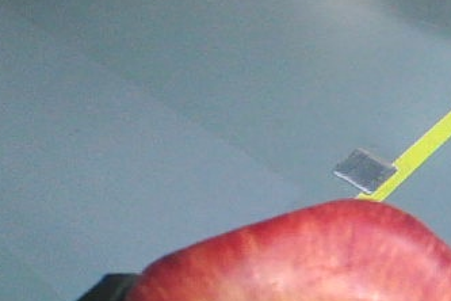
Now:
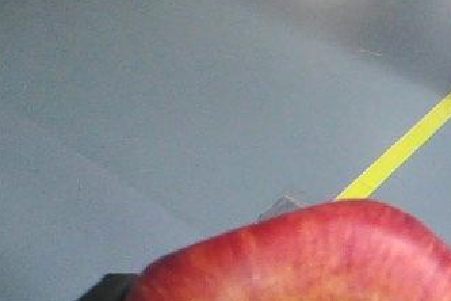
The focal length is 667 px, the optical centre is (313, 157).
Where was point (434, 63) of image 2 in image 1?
out of view
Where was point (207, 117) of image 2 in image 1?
[281, 78]
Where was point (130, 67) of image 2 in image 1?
[206, 32]
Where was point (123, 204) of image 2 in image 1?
[211, 151]
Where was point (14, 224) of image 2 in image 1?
[114, 166]
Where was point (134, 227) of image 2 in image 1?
[223, 171]
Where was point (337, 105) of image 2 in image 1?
[401, 70]
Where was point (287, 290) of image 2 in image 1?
moved
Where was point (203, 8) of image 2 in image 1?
out of view
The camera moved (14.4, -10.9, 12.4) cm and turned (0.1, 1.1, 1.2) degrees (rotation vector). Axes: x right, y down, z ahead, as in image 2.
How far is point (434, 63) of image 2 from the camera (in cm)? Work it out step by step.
Same point in image 1: out of view, so can't triangulate
Depth by eye ≈ 195.4 cm
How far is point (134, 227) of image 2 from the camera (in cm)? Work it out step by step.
Same point in image 1: (223, 171)
Lens distortion: small
With the camera's turn undone = (223, 171) rotated by (-0.1, -1.1, -1.2) degrees = (210, 174)
Parallax in x = 210 - 134 = 76 px
Pixels from centre = 210 - 313 = -103 px
Depth = (focal length × move right - pixels from centre × move ahead) / parallax = (667 × 14.4 - (-103) × 12.4) / 76 = (9604.8 - (-1277.2)) / 76 = 10882 / 76 = 143.2 cm
